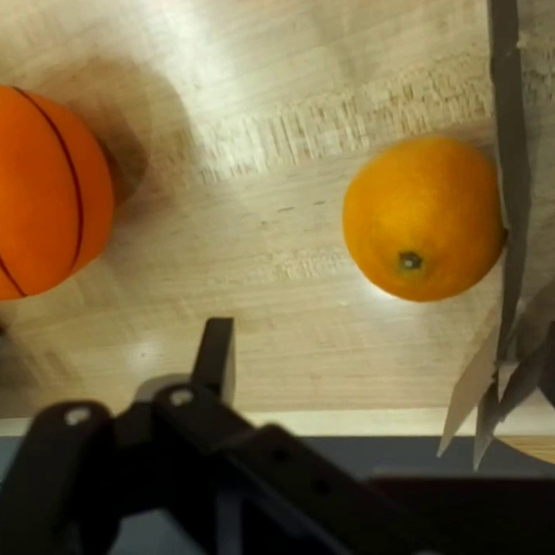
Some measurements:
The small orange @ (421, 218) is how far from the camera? Its depth is about 16.9 centimetres.
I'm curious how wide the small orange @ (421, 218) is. About 4.9 centimetres.
